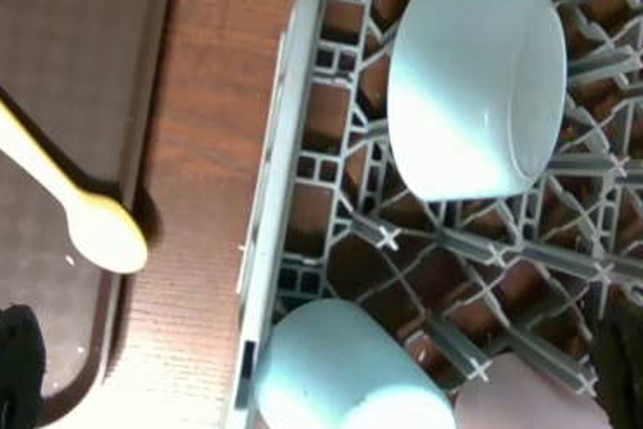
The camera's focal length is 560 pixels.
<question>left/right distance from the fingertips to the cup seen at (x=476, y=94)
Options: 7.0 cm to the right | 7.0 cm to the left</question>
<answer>7.0 cm to the right</answer>
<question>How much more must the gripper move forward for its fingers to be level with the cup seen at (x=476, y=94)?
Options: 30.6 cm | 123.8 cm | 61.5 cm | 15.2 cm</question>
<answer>15.2 cm</answer>
